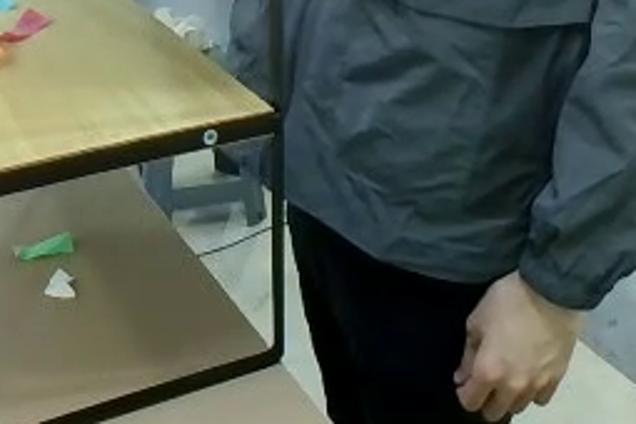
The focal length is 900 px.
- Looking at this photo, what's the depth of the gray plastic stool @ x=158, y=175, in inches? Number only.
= 90.7
